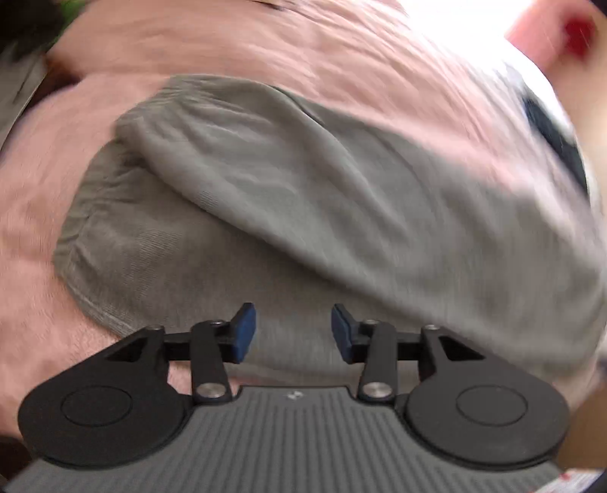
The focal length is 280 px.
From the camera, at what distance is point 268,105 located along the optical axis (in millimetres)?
254

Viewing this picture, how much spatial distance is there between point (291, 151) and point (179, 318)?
0.167 metres

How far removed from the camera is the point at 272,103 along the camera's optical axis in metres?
0.254

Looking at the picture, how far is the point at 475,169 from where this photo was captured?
0.345m

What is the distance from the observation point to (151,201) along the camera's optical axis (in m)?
0.193

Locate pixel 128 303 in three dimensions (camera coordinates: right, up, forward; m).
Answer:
(-0.113, -0.043, 0.164)

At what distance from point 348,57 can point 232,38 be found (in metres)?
0.185

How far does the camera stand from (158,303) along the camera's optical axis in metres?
0.169

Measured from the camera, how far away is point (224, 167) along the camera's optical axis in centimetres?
21.6

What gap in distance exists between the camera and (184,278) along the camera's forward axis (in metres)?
0.179

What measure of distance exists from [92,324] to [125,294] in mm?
37

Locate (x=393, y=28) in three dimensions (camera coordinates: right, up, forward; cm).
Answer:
(21.9, 47.7, 47.6)

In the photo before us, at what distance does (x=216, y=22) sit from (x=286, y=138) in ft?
0.967

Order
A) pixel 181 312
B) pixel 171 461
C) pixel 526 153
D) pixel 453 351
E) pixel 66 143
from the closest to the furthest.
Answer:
pixel 171 461 < pixel 453 351 < pixel 181 312 < pixel 66 143 < pixel 526 153

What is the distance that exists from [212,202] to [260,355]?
0.110 meters

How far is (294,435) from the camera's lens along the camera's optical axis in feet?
0.152

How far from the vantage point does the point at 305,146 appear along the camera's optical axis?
0.803 ft

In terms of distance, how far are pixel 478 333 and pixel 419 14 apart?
88.2cm

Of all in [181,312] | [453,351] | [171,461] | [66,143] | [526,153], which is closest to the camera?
[171,461]

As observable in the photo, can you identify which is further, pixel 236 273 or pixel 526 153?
pixel 526 153

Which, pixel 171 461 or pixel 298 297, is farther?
pixel 298 297

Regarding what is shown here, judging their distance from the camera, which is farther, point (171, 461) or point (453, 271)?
point (453, 271)

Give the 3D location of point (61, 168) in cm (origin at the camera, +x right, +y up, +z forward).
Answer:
(-22.5, 6.9, 19.5)
